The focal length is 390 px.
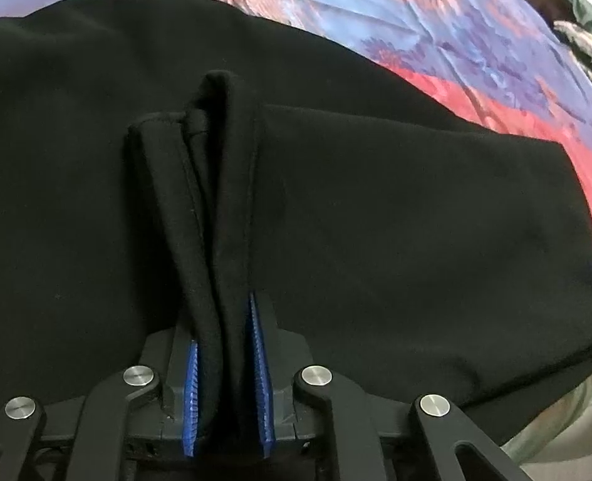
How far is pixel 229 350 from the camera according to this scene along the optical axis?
9.7cm

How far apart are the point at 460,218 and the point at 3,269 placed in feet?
0.621

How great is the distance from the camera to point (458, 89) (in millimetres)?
297

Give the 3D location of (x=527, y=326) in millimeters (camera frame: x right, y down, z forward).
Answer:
(119, 45, 166)

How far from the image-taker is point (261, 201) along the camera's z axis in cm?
13.6

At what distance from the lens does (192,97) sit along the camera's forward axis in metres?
0.145

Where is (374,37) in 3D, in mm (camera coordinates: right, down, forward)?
(69, -159, 275)

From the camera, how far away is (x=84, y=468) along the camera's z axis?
0.155 ft

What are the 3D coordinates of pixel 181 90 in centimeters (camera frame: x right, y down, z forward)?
(-4.6, -6.2, 14.7)

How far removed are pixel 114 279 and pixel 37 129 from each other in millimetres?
62

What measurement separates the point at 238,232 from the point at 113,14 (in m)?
0.126

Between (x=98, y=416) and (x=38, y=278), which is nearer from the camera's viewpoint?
(x=98, y=416)

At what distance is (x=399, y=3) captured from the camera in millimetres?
332

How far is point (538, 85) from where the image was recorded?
0.413m

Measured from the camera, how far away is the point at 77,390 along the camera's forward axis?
9.1 cm

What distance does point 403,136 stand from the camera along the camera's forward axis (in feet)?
0.593

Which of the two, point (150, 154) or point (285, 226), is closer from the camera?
point (150, 154)

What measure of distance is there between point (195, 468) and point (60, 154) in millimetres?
112

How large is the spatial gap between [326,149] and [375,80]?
0.073m

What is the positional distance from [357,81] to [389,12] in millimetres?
184

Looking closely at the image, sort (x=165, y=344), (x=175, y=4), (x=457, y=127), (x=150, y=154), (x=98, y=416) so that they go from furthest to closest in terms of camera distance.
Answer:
(x=457, y=127) → (x=175, y=4) → (x=150, y=154) → (x=165, y=344) → (x=98, y=416)

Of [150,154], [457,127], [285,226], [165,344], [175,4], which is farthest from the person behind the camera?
[457,127]

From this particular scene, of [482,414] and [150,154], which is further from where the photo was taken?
[482,414]
